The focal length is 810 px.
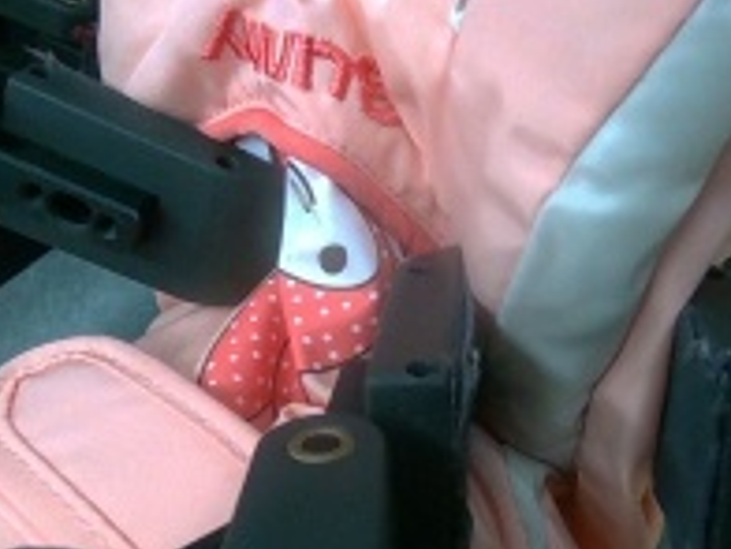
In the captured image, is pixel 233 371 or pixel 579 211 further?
pixel 233 371

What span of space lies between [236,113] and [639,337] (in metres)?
0.054

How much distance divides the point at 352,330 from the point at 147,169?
0.038m

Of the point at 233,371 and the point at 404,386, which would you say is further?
the point at 233,371

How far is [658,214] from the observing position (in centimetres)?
7.4

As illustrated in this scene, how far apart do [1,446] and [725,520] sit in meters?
0.073

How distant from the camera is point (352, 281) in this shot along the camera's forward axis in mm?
93

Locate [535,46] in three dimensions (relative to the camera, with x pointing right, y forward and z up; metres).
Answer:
(0.016, 0.075, 0.021)

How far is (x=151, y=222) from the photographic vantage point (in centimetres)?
10.8

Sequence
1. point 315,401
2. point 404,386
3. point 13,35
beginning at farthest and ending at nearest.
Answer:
point 13,35, point 315,401, point 404,386

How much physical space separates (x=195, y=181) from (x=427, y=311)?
34mm

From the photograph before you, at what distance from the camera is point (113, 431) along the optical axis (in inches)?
3.54

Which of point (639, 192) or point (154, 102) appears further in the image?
point (154, 102)

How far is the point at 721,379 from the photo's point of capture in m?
0.071

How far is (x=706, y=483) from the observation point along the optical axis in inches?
2.81

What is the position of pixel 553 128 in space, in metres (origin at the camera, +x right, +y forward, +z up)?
(0.017, 0.074, 0.013)

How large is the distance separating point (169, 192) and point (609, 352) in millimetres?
58

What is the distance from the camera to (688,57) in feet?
0.216

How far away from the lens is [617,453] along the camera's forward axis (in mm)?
86

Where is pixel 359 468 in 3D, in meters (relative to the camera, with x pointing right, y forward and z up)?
(0.000, 0.062, -0.015)

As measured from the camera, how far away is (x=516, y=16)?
7.6cm

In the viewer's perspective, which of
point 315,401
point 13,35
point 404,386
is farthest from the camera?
point 13,35

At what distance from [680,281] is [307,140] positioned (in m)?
0.045
